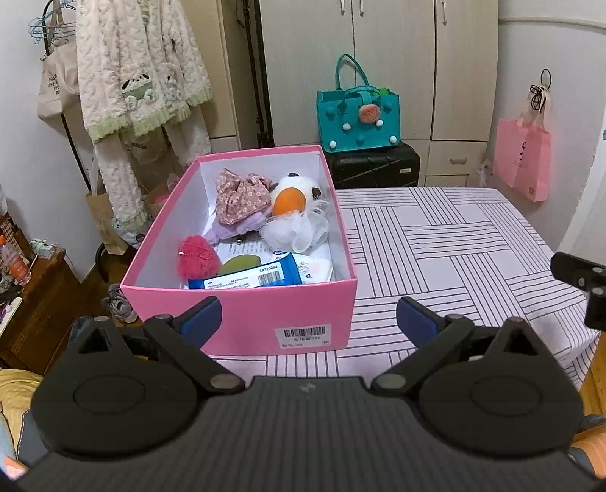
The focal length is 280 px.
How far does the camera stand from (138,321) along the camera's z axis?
1.070 meters

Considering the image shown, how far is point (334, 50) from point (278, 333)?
104.3cm

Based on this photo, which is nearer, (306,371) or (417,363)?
(417,363)

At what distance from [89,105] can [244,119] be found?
2.523 feet

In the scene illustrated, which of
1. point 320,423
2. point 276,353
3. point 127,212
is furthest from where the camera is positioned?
point 127,212

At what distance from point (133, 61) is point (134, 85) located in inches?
3.29

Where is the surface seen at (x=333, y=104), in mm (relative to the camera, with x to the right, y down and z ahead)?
(90, -435, 881)

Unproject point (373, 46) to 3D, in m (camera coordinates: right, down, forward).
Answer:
(0.259, -0.725, 0.900)

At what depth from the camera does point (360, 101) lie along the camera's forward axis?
0.878 meters

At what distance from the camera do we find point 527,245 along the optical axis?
1.232 ft

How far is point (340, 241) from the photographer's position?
0.277 m

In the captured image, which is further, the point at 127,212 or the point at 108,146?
the point at 127,212

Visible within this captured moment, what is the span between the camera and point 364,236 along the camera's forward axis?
0.423 metres

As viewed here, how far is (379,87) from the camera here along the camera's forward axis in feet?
3.309

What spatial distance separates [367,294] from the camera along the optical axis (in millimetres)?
336

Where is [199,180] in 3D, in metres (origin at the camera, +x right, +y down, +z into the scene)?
(-0.174, -0.086, 0.435)

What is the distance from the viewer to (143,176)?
1266 millimetres

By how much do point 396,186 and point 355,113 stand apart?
319 mm

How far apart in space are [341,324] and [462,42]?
1.252m

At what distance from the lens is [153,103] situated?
0.752m

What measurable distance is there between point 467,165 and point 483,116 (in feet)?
0.881

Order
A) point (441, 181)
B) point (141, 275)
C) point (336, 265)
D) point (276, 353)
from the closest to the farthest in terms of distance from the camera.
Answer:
1. point (141, 275)
2. point (276, 353)
3. point (336, 265)
4. point (441, 181)

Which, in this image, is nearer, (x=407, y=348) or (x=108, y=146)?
(x=407, y=348)
